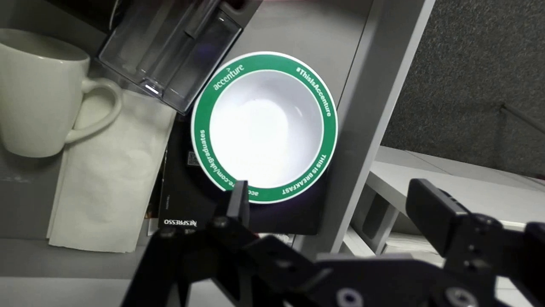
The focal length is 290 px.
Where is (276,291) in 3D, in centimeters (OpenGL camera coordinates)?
(0.2, -3.6, -7.6)

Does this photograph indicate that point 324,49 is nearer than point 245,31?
No

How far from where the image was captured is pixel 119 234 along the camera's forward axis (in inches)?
14.04

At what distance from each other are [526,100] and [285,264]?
72.64 inches

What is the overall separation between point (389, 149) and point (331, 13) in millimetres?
948

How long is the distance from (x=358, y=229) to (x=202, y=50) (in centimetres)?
33.5

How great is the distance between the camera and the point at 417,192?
150 mm

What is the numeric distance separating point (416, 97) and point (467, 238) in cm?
131.6

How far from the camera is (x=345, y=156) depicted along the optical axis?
0.382 m

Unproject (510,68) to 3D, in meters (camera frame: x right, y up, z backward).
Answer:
(1.097, 0.383, -1.322)

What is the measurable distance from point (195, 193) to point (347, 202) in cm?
18.9

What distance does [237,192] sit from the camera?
0.141 m

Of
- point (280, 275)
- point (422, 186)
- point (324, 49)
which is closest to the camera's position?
point (280, 275)

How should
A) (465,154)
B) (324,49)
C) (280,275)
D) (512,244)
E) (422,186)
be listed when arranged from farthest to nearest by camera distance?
(465,154) → (324,49) → (422,186) → (512,244) → (280,275)

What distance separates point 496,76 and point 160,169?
5.103ft

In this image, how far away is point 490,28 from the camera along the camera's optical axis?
1.224 metres

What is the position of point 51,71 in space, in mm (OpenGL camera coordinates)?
(-179, 67, -241)

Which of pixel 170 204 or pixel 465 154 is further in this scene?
pixel 465 154

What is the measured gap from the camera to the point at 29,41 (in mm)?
268

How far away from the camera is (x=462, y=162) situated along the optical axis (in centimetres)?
132.8

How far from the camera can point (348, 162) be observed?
375 millimetres

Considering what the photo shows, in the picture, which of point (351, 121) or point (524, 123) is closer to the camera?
point (351, 121)

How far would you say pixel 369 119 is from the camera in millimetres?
349
